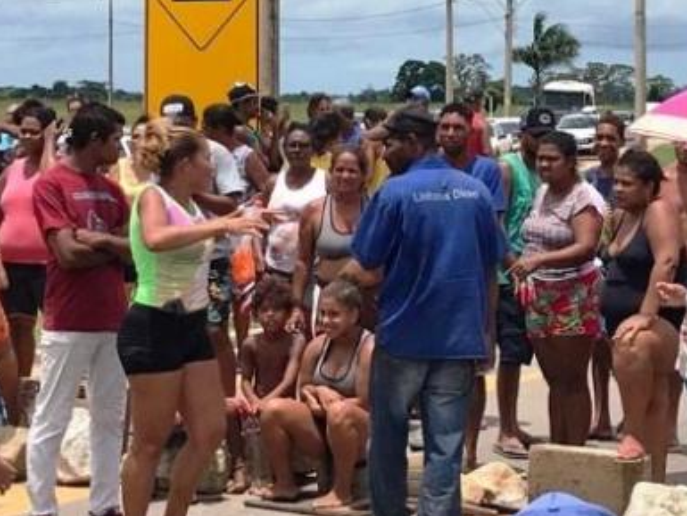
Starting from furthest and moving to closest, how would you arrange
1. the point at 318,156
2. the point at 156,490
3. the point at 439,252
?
the point at 318,156, the point at 156,490, the point at 439,252

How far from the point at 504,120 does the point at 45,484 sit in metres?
50.4

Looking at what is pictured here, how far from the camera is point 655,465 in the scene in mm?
7827

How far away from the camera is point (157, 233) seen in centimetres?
661

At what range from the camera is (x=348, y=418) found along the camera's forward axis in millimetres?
7800

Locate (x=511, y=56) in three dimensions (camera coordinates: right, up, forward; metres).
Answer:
(7.01, 8.44, 70.99)

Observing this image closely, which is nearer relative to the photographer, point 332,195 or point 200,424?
point 200,424

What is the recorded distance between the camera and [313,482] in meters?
8.38

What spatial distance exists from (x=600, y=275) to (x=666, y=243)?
1.14 m

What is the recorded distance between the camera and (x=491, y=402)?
10984 mm

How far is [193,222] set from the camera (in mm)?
6792

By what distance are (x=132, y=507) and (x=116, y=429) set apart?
62cm

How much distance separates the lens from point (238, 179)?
31.2 ft

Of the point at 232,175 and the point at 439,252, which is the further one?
the point at 232,175

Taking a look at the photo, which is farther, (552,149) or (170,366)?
(552,149)

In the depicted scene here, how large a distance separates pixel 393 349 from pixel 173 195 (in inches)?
42.0

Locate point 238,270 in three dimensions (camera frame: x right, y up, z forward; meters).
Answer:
(-0.60, -0.07, 9.78)

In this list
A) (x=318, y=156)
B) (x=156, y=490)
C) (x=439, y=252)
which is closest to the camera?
(x=439, y=252)

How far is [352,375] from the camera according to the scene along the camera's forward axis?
7.95 meters

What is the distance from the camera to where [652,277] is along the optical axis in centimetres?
742

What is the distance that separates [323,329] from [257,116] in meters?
3.24

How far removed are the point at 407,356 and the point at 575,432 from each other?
7.32 feet

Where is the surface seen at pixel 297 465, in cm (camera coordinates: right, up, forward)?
(-22, -100, 822)
